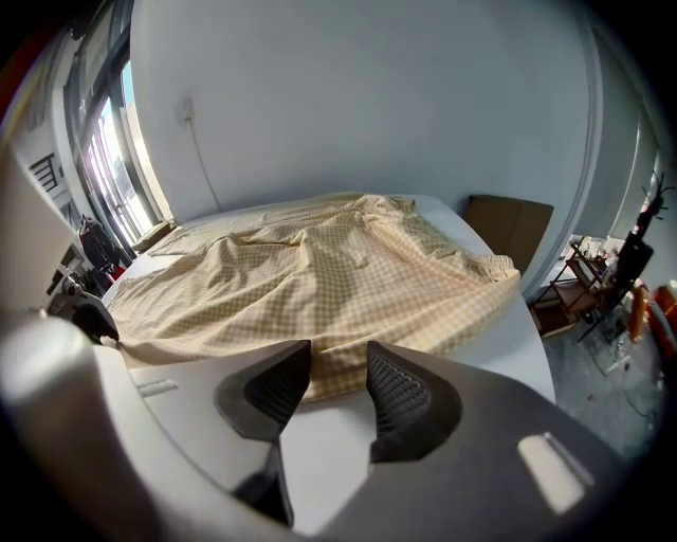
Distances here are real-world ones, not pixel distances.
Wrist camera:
distance from point 413,233 to point 288,258 is roughly 16.1 centimeters
The distance between the lens and point 359,137 is 42.9 centimeters.
Comparing point 444,152 with point 204,204, the object at greater depth is point 204,204.
